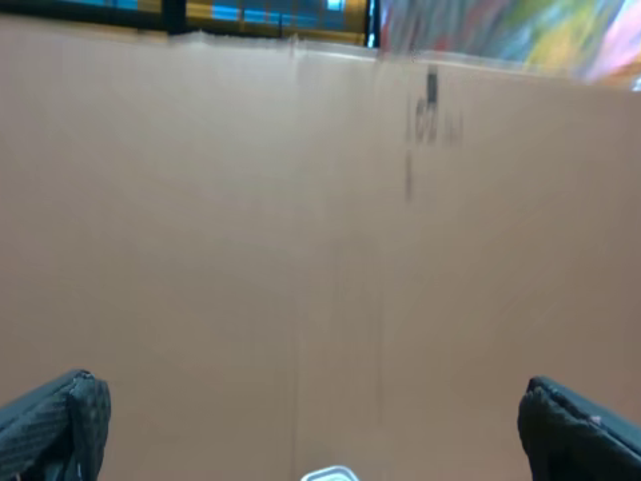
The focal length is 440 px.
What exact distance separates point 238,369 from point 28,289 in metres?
0.319

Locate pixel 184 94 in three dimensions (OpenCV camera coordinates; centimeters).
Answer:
(-20.6, -22.1, 65.0)

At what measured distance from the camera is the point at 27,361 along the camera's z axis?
0.593 meters

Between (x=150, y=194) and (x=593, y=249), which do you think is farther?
(x=593, y=249)

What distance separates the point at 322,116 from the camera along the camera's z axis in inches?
27.62

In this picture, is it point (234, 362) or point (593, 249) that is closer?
point (234, 362)

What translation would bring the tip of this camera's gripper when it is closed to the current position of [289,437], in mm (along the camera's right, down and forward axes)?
(-47, 278, 589)

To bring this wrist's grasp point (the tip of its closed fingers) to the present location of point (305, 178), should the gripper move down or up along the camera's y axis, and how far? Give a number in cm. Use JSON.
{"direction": "up", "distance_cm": 13.3}

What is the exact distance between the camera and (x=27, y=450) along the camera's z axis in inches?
2.82

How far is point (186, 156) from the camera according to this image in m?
0.649

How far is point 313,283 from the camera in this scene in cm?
69.5

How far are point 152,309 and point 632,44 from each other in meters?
1.236

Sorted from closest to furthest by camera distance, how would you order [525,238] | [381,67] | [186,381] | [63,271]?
1. [63,271]
2. [186,381]
3. [381,67]
4. [525,238]

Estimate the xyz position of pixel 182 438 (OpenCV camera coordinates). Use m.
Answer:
(-0.209, 0.299, 0.644)

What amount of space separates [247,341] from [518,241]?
51.1 centimetres

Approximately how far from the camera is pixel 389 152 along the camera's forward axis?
0.730 meters

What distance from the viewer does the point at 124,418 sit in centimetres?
62.5

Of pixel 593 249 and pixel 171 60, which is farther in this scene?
pixel 593 249

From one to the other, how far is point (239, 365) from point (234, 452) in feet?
0.441

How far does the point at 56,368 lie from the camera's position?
602 millimetres

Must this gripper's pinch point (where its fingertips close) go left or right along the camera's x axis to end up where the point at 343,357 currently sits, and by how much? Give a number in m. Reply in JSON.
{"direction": "right", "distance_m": 0.040}

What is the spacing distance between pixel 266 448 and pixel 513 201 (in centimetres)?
59.8

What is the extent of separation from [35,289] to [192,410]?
0.286 meters

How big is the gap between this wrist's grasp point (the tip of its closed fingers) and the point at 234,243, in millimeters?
586

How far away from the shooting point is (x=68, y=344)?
0.606 meters

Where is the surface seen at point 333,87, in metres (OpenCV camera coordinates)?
(0.020, -0.249, 0.706)

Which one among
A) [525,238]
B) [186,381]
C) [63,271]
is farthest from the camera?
[525,238]
